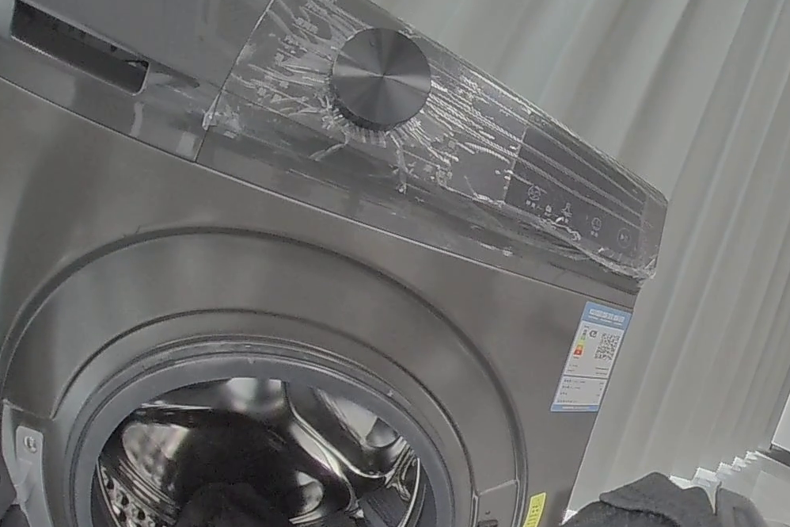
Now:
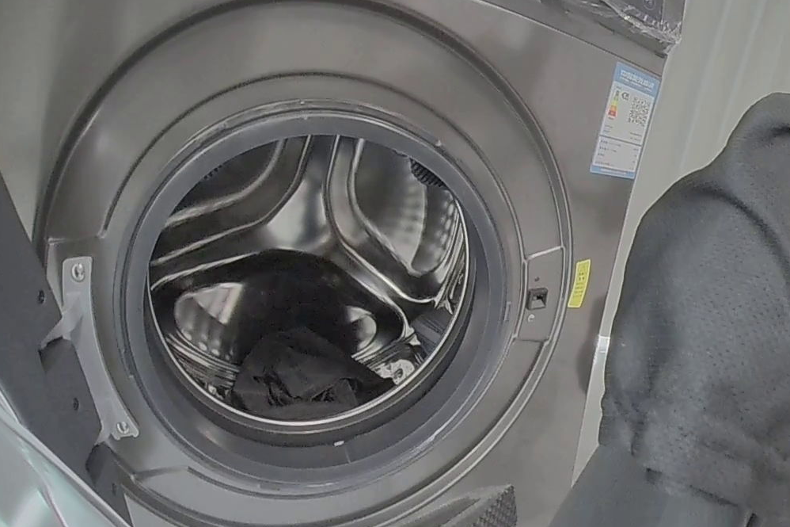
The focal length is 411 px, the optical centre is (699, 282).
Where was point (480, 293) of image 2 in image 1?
[428, 515]
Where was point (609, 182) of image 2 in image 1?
[570, 418]
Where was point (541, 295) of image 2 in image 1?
[492, 526]
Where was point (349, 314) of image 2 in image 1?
[295, 478]
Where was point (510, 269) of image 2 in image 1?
[459, 505]
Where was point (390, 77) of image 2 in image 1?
[342, 324]
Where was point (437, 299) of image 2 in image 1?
[388, 477]
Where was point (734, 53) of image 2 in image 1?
[715, 232]
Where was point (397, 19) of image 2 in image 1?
[352, 267]
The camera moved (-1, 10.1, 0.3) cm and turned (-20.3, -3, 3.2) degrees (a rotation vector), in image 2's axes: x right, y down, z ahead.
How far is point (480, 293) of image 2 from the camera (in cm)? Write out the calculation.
Same point in image 1: (428, 515)
Lens distortion: too large to triangulate
Depth ≈ 37.7 cm
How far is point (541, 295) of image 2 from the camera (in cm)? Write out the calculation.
Same point in image 1: (492, 526)
Lens distortion: too large to triangulate
Depth ≈ 41.0 cm
